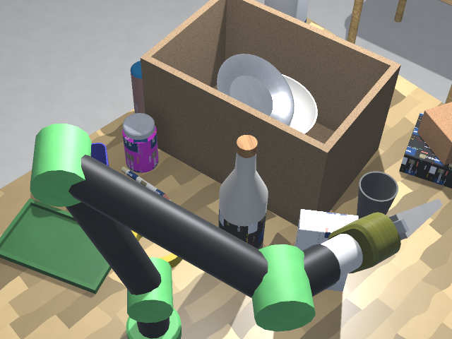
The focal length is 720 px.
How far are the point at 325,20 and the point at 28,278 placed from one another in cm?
181.2

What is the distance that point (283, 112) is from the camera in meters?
1.371

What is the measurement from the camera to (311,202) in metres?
1.244

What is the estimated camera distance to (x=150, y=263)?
101.3 cm

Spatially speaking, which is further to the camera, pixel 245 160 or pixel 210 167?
pixel 210 167

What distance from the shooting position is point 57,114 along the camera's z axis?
2.370 meters

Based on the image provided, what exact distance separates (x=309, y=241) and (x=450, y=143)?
36.7 cm

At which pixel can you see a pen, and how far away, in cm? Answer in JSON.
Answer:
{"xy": [143, 181], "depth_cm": 136.2}

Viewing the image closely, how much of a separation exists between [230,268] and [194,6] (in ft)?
6.921

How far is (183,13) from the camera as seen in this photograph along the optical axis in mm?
2731

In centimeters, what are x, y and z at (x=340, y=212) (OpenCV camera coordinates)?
(21.1, 7.9, 133.9)

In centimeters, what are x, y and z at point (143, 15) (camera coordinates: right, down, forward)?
(-30.9, -57.6, 271.7)

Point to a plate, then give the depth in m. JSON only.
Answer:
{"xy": [257, 86], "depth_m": 1.376}

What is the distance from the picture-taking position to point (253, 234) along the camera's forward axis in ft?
3.773

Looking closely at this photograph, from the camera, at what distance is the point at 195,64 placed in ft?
4.699

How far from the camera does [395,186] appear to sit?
1.271m

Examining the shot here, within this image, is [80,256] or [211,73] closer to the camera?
[80,256]

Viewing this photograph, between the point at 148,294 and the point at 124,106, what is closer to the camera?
the point at 148,294

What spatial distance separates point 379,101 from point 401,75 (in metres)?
1.326
